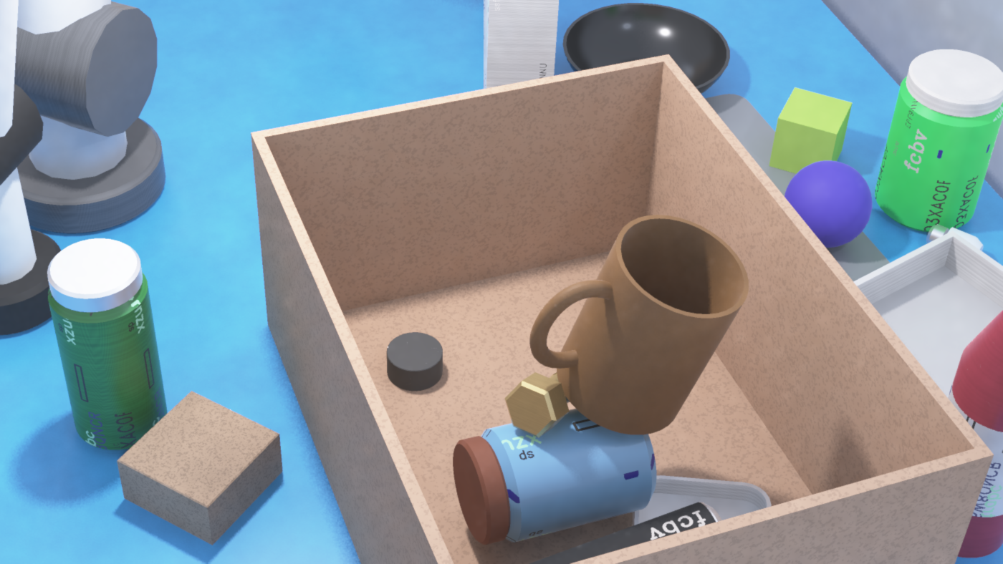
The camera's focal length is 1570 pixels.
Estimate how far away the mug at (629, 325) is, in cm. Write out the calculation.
Actual span ≈ 13.0 cm
Edges: (579, 411), (692, 222)
Span in the image = sqrt((692 - 579)^2 + (411 - 222)^2) = 220 px
Distance from the camera = focal length * actual span / span in the image = 1570 * 13.0 / 220 = 92.8 cm
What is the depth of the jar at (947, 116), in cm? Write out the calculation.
Actual span ≈ 14.2 cm
Edges: (919, 230), (964, 50)
Span in the image = sqrt((964 - 919)^2 + (230 - 50)^2) = 186 px
Distance from the camera = focal length * actual span / span in the image = 1570 * 14.2 / 186 = 119.9 cm
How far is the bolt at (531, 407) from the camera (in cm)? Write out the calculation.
Actual span ≈ 3.8 cm
Edges: (511, 422), (562, 386)
Span in the image = sqrt((562 - 511)^2 + (422 - 386)^2) = 62 px
Distance from the camera = focal length * actual span / span in the image = 1570 * 3.8 / 62 = 96.2 cm
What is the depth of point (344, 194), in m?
1.070
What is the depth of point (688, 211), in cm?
111.1
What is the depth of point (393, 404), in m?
1.071
